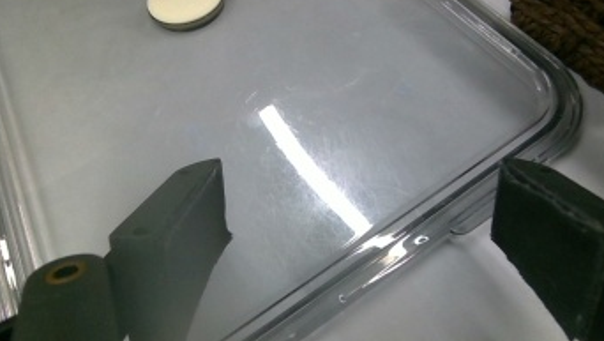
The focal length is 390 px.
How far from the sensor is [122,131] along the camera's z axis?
6.01 inches

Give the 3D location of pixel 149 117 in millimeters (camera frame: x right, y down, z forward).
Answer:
(-60, -21, 154)

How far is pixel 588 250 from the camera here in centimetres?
6.1

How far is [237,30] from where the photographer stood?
16.9 cm

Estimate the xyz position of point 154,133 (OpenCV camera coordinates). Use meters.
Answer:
(-0.056, -0.014, 0.150)

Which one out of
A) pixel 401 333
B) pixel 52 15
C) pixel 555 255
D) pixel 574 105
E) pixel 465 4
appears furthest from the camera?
pixel 52 15

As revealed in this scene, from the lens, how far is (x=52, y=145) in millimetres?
154

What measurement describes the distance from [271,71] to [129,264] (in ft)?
0.35

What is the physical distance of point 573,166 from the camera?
12.3 centimetres

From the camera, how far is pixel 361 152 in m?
0.13

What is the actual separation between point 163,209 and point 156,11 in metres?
0.14

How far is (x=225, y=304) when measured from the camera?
11.8 centimetres

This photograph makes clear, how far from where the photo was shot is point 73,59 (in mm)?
174

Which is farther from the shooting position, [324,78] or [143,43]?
[143,43]

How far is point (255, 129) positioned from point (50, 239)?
7.9cm

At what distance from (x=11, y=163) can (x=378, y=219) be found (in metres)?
0.14

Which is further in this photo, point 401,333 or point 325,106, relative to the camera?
point 325,106

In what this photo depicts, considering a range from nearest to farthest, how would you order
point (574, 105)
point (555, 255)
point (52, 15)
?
point (555, 255) → point (574, 105) → point (52, 15)

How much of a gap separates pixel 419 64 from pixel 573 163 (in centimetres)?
6.5

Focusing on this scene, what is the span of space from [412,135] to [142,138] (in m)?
0.10

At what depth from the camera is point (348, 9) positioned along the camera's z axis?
167mm

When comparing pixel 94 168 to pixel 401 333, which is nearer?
pixel 401 333

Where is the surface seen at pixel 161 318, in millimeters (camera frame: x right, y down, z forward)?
(-24, 26, 69)
